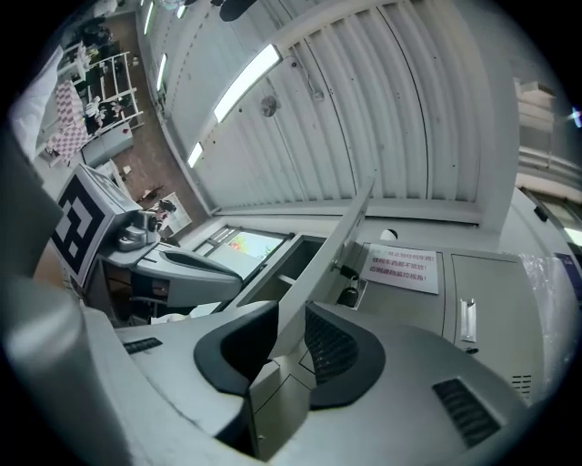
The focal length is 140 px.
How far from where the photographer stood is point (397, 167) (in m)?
0.98

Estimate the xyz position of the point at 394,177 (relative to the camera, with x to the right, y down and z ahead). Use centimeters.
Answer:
(96.3, -51.9, 104.6)

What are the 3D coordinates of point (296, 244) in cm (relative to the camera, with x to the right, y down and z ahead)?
(2.9, 5.3, 62.5)

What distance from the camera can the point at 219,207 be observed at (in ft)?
13.59

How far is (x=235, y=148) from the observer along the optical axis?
80.67 inches

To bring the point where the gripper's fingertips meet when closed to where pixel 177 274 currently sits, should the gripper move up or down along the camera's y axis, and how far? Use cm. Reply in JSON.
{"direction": "up", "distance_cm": 2.0}

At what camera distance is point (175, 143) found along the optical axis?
2.92m

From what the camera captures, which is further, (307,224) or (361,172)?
(307,224)

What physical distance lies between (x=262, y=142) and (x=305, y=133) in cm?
69.7

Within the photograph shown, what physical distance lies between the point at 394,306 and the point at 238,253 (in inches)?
93.56

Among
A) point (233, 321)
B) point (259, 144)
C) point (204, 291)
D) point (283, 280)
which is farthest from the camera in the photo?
point (259, 144)

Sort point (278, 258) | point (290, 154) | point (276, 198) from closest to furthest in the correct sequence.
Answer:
point (278, 258) < point (290, 154) < point (276, 198)

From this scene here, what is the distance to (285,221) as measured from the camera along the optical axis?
1961 mm

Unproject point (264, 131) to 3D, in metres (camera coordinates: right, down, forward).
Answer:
(-0.346, -1.332, 1.551)

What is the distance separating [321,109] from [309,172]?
2.309ft

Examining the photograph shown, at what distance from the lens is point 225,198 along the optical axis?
348.2 cm

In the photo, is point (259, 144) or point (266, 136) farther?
point (259, 144)

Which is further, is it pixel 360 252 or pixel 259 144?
pixel 259 144

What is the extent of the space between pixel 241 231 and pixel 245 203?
66.6 centimetres

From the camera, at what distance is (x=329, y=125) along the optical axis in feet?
3.60

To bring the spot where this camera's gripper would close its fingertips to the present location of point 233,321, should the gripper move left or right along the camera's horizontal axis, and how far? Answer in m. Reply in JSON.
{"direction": "left", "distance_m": 0.025}

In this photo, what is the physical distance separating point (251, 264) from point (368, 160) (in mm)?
1912

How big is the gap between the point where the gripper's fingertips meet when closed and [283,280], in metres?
0.42

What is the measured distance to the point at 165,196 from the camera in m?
3.13

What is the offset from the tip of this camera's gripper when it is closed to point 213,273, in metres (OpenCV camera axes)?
(-0.067, -0.014, 0.012)

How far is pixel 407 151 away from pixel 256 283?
1458 mm

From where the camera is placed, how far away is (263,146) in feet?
5.66
